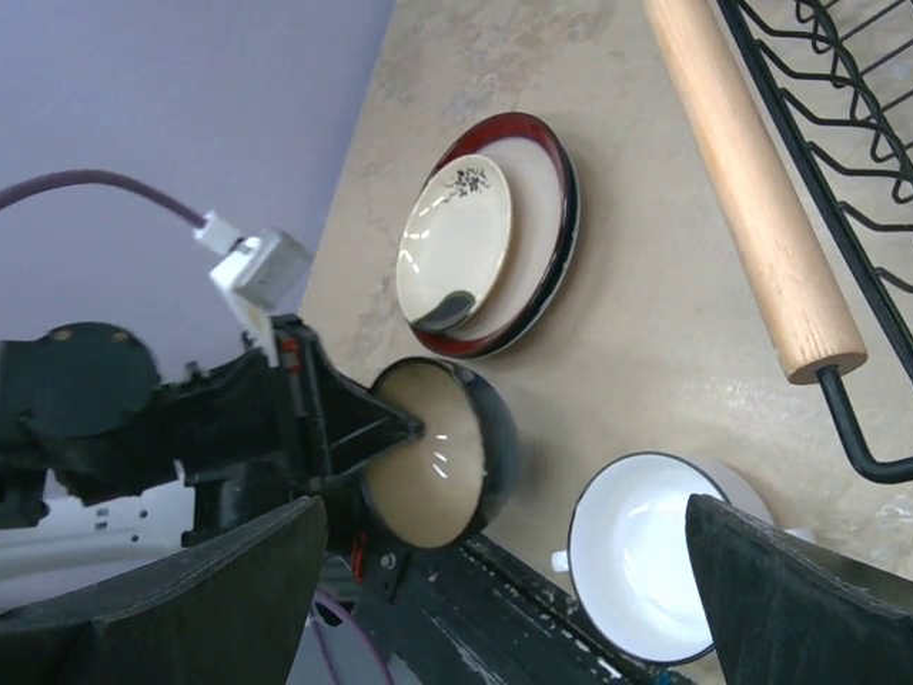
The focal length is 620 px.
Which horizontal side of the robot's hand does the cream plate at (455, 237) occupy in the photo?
left
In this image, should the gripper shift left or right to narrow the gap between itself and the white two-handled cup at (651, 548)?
right
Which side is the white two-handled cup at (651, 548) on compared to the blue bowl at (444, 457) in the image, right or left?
right
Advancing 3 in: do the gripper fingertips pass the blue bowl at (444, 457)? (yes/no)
no
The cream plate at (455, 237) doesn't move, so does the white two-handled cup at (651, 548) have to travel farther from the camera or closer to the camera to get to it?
farther
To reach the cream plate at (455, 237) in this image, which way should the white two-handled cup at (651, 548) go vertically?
up
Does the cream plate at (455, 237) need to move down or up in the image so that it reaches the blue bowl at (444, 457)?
down
